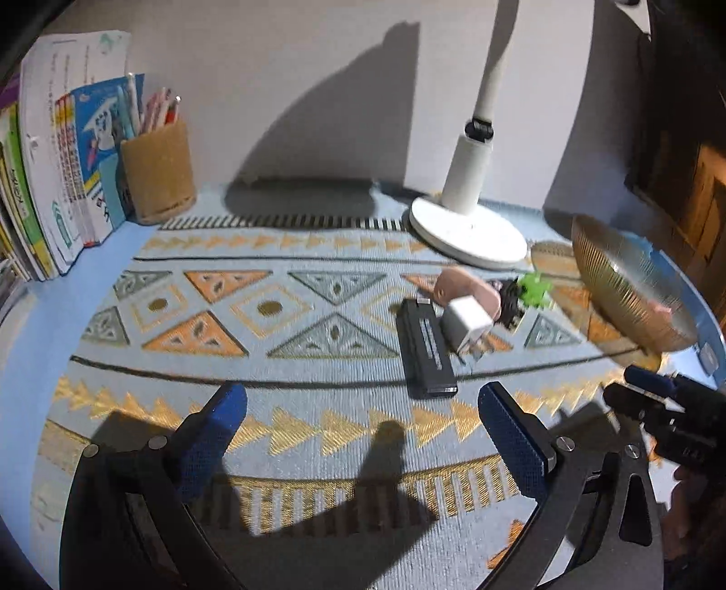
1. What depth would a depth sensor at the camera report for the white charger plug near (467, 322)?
18 cm
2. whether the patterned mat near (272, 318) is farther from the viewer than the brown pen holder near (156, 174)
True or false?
False
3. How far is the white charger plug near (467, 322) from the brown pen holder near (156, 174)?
36 cm
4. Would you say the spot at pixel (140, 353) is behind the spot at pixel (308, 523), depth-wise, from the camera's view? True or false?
True
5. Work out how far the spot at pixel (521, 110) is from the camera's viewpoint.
29 cm
